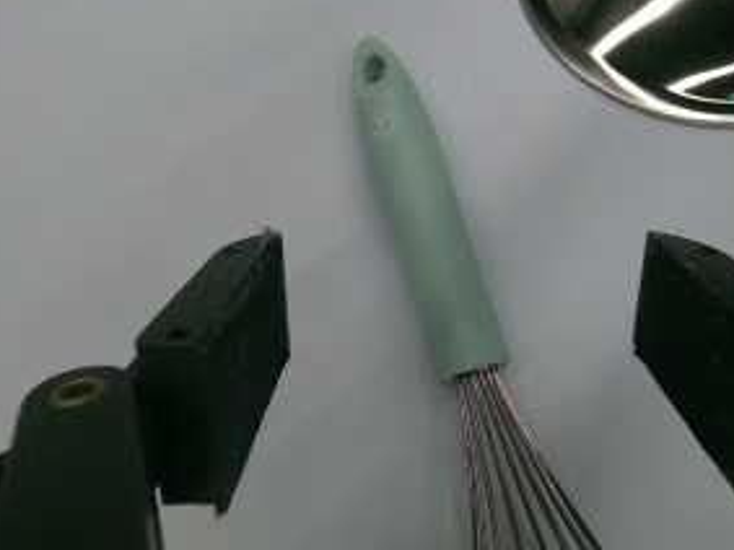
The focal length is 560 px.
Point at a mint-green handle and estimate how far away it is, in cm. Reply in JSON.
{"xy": [403, 146], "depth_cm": 17.8}
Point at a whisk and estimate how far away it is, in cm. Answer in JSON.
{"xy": [520, 504], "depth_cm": 15.7}
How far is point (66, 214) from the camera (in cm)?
20.0
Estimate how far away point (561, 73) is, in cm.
20.9
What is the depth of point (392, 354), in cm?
17.9
